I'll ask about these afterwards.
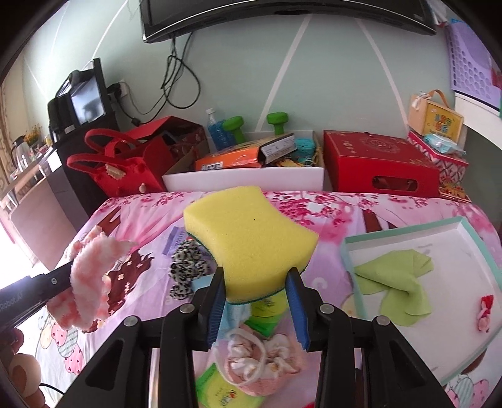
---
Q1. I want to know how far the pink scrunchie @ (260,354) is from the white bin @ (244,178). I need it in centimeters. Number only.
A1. 35.3

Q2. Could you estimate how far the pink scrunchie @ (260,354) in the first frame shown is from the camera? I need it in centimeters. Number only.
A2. 14.9

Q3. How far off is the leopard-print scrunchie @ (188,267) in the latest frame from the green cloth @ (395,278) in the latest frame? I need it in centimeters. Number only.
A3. 24.8

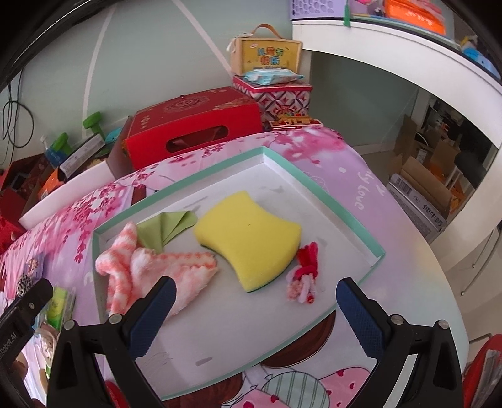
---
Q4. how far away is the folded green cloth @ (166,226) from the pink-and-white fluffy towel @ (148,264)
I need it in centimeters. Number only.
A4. 8.6

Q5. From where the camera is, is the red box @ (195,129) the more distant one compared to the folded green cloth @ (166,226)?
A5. Yes

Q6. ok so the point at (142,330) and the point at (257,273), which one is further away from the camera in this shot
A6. point at (257,273)

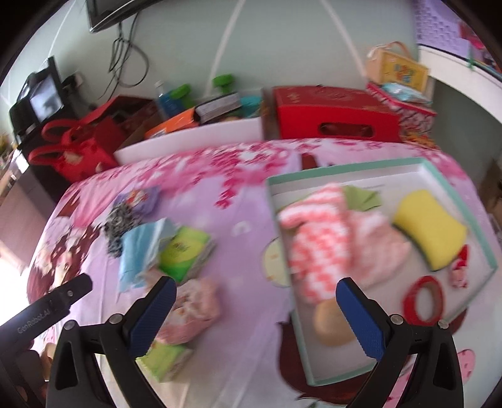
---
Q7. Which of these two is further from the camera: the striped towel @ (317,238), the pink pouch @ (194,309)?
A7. striped towel

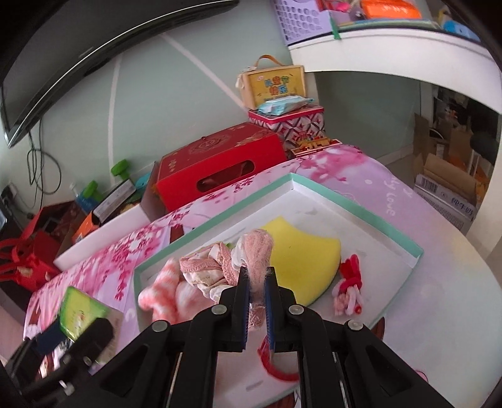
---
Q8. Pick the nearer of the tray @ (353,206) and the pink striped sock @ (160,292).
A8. pink striped sock

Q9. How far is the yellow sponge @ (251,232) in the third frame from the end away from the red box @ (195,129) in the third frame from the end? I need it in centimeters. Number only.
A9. 33.7

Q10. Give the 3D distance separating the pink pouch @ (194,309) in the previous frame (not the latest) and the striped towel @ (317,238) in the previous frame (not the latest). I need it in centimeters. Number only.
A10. 13.1

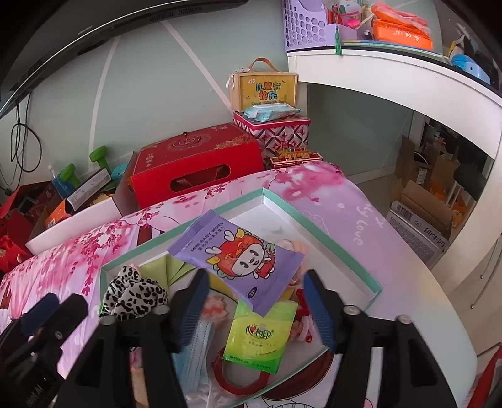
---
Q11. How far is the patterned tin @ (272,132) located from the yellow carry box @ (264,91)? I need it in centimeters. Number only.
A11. 15.4

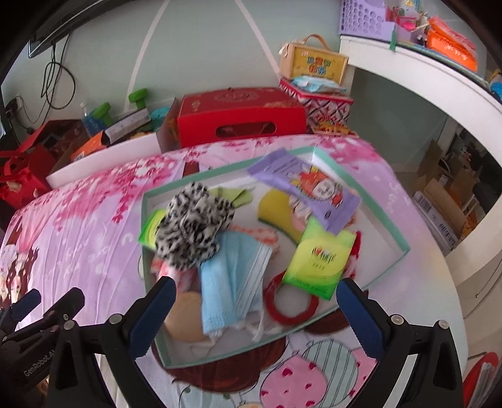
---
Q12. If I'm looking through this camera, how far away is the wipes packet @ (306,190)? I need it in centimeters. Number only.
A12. 15.7

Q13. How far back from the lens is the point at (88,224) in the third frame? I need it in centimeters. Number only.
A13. 28.7

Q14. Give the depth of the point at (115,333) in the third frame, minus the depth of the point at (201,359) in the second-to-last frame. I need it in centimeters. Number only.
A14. -8.2

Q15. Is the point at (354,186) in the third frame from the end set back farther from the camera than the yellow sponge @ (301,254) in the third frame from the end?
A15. Yes

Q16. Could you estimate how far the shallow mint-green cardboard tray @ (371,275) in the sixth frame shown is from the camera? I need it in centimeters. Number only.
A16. 19.3

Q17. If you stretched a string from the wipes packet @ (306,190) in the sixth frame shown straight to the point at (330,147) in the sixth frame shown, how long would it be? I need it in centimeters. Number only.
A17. 27.1

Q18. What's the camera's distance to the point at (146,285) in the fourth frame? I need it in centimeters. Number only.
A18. 24.5

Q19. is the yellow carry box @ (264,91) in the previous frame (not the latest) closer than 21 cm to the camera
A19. No

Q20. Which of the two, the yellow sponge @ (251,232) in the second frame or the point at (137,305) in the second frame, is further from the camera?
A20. yellow sponge @ (251,232) in the second frame

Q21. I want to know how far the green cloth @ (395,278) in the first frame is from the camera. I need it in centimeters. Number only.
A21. 17.4

